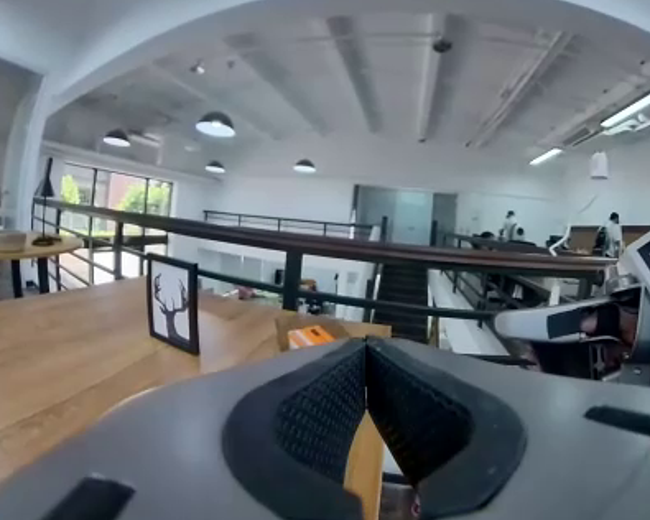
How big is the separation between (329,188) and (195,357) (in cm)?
616.2

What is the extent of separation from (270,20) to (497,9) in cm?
123.3

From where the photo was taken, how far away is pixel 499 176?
4.996 metres

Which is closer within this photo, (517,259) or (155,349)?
(155,349)

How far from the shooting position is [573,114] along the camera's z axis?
2783mm

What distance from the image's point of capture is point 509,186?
16.194 feet

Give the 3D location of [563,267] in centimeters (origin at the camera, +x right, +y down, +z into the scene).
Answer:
(86.7, 6.7, 69.3)

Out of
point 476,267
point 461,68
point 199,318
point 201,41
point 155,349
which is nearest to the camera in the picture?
point 155,349

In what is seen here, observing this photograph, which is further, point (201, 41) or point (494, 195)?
point (494, 195)

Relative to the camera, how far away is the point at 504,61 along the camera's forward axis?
7.767 feet

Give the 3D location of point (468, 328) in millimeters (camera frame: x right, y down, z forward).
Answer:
(1432, 748, 2331)

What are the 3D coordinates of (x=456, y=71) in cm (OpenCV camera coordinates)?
(208.0, -298.8, 295.2)

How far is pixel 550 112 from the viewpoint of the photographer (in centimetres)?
302.5

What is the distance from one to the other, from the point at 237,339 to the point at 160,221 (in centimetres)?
97.2

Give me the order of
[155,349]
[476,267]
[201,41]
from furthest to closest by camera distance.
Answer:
[201,41]
[476,267]
[155,349]

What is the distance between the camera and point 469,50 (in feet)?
7.820

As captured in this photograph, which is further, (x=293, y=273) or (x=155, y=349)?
(x=293, y=273)

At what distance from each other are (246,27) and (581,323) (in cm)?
184.1

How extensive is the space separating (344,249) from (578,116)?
17.728ft

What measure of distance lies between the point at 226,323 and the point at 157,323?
19.8 centimetres

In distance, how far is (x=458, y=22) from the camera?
196.7 centimetres

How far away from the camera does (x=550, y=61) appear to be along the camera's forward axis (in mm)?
1789

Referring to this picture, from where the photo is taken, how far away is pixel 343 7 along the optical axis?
877 mm
